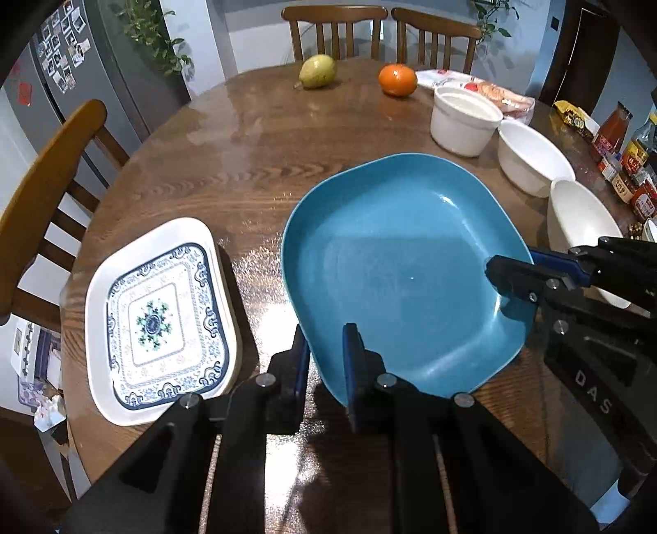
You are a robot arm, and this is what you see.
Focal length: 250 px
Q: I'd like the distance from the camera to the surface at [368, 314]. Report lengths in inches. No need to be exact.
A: 5 in
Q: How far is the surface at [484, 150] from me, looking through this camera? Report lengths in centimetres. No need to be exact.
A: 26 cm
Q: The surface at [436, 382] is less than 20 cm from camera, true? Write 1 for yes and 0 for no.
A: 1
